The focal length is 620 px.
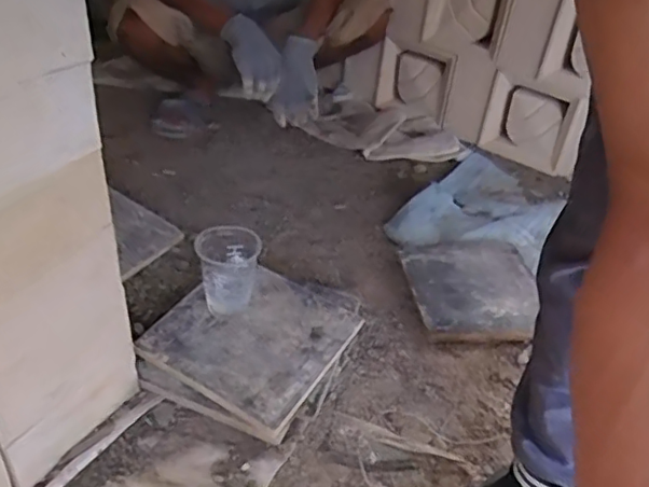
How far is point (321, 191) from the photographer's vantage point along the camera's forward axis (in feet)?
4.388

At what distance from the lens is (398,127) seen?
5.038 feet

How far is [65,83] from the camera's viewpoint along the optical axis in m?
0.597

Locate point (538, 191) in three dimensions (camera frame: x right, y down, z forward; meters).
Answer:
(0.475, -0.116, 1.388)

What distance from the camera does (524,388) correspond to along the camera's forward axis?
69.5 cm

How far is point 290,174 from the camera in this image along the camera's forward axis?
4.534 feet

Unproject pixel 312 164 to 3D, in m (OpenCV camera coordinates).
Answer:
(-0.028, -0.181, 1.429)

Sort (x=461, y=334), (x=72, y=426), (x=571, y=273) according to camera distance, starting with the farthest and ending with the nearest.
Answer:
(x=461, y=334), (x=72, y=426), (x=571, y=273)

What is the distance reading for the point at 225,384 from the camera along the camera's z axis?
84.9 cm

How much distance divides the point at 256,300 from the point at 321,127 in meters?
0.740

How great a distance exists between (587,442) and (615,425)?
20 millimetres

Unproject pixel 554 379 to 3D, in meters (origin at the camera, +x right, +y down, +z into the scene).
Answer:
(0.225, 0.134, 0.612)

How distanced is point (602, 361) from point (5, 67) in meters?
0.506

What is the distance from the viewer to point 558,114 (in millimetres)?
1401

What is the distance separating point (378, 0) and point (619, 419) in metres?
1.294

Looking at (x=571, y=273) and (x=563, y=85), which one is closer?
(x=571, y=273)

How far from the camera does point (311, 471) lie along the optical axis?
81.4 cm

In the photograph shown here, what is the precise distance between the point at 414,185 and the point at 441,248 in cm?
24.2

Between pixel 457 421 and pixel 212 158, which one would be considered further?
pixel 212 158

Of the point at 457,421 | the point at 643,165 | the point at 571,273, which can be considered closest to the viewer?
the point at 643,165

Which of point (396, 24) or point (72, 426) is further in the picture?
point (396, 24)

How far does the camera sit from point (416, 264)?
1125mm

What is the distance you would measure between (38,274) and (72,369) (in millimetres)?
157
